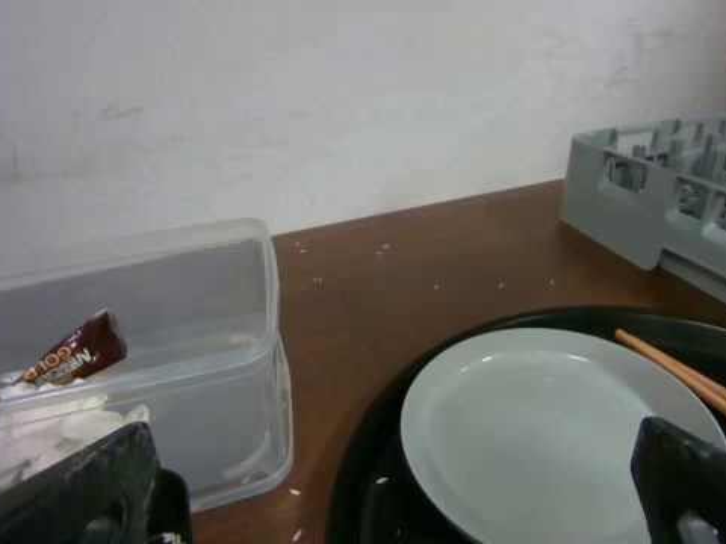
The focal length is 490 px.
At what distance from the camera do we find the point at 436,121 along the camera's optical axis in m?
0.633

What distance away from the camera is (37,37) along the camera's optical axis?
0.482m

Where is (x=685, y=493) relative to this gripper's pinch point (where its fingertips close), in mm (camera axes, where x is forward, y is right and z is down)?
(-19, 46, 2)

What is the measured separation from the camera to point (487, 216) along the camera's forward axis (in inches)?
24.74

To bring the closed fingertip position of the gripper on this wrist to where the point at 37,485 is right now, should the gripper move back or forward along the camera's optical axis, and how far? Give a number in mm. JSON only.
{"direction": "back", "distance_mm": 24}

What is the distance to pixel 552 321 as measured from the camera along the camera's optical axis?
15.31 inches

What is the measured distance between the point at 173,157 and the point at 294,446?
0.375 metres

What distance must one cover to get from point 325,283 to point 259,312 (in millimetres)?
96

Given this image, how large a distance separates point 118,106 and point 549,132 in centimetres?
54.8

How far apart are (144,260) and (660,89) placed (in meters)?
0.751

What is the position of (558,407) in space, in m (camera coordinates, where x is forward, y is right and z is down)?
(0.324, 0.134, 0.092)

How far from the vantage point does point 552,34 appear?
62.7cm

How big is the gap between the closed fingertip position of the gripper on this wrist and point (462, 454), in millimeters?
225

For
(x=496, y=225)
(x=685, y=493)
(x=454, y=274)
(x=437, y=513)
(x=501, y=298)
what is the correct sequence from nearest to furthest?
(x=685, y=493) → (x=437, y=513) → (x=501, y=298) → (x=454, y=274) → (x=496, y=225)

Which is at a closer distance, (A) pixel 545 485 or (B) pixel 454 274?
(A) pixel 545 485

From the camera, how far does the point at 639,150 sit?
22.91 inches

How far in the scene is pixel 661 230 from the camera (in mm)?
443

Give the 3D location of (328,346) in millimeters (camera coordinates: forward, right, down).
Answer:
(421, -28, 64)

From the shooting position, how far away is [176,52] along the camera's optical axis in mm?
519

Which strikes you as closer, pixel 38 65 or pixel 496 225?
pixel 38 65

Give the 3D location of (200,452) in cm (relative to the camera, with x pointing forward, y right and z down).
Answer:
(27.2, -8.8, 9.8)

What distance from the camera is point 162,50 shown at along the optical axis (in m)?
0.515

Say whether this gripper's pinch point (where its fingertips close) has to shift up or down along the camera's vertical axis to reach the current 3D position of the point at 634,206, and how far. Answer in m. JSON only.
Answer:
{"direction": "up", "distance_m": 0.099}

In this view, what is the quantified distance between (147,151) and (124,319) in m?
0.219

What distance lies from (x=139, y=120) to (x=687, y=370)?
1.846ft

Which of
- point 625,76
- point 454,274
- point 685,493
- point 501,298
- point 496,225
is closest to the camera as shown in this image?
point 685,493

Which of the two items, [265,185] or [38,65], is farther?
[265,185]
